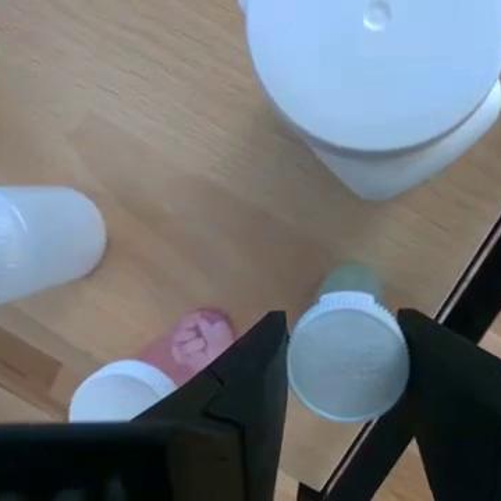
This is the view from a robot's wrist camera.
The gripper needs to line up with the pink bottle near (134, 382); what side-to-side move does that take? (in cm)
4.9 centimeters to the left.
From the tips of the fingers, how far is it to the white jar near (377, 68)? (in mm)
About 63 millimeters.
